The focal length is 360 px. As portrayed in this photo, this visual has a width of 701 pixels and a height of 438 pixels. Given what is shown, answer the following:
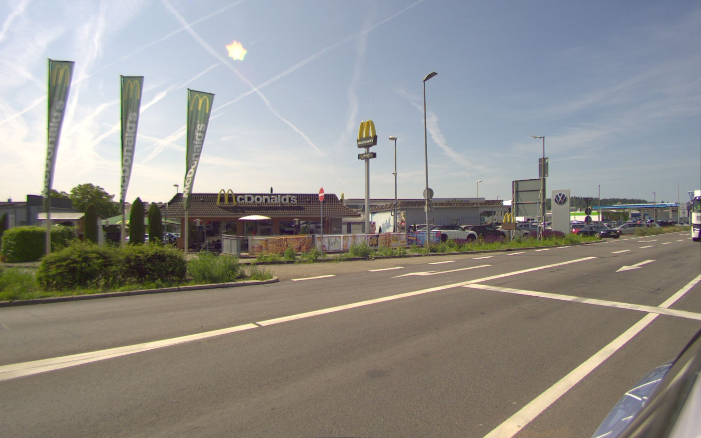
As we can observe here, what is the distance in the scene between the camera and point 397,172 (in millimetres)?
26796

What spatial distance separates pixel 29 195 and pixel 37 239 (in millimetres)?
4665

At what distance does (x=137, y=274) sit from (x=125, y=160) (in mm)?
11882

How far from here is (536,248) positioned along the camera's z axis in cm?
1990

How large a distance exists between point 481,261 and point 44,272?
43.4ft

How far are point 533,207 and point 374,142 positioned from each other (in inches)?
888

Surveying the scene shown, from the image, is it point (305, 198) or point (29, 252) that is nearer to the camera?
point (29, 252)

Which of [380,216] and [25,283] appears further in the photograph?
[380,216]

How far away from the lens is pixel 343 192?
32.2 m

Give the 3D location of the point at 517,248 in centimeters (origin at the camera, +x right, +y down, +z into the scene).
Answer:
(927, 172, 1953)

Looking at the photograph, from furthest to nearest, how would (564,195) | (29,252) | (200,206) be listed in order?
(564,195) > (200,206) > (29,252)

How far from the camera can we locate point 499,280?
30.0 feet

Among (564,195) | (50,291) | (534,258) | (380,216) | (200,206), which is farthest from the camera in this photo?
(380,216)

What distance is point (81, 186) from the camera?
250 ft

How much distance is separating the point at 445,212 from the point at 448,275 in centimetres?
3304

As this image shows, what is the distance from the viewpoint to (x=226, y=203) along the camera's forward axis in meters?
28.2

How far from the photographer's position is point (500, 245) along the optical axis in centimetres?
1985

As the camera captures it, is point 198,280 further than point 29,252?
No

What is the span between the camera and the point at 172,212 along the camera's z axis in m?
27.1

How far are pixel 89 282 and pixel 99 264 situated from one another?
17.1 inches

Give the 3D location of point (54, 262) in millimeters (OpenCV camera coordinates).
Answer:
(-6714, 1066, 8366)

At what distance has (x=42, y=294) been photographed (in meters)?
7.48

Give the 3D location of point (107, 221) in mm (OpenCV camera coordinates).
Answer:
(-19885, 557, 30237)
